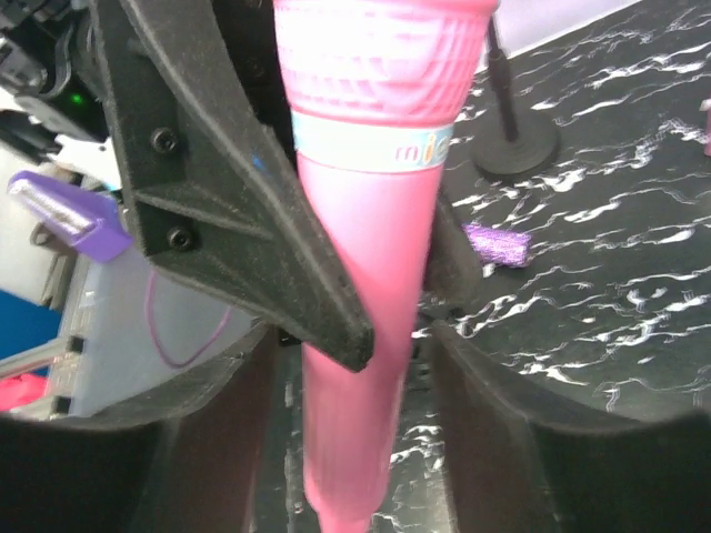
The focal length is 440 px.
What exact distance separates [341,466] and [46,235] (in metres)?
2.655

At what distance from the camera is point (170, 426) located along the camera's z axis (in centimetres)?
6.2

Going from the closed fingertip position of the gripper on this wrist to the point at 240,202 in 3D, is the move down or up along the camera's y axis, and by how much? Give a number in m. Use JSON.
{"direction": "up", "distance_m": 0.037}

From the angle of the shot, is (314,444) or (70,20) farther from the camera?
(70,20)

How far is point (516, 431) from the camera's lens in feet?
0.216

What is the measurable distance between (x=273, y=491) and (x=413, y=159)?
0.516 m

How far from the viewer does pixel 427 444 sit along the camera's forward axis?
45.6cm

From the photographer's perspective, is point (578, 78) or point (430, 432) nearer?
point (430, 432)

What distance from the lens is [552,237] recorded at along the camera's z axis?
491 millimetres

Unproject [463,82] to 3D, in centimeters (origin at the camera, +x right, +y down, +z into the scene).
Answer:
(2.1, -3.7, 8.6)

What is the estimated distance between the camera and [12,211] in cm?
218.3

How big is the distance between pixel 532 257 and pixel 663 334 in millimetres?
146

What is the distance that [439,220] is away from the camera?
11.8 centimetres

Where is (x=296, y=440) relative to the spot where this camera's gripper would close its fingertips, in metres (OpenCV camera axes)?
(-0.071, 0.184, 0.374)

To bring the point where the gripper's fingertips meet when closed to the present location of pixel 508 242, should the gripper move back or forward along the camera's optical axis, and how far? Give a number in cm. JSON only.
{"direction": "forward", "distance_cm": 32.5}

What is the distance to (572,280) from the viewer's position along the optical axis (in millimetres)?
461

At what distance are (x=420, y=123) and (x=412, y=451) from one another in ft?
1.433

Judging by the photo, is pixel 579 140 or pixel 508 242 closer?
pixel 508 242

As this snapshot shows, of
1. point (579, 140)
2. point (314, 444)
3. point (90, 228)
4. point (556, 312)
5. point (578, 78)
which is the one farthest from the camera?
point (90, 228)

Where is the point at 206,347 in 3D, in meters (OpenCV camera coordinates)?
(-0.225, 0.114, 0.652)

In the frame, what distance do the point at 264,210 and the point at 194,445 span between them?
5.3cm

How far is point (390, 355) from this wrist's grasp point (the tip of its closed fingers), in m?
0.035

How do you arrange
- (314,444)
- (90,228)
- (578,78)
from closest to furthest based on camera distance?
1. (314,444)
2. (578,78)
3. (90,228)

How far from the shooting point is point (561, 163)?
0.524m

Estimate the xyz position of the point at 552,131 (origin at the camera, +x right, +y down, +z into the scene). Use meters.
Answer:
(0.243, -0.172, 0.535)

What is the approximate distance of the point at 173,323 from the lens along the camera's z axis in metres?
0.707

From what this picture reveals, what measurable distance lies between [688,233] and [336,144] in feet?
1.583
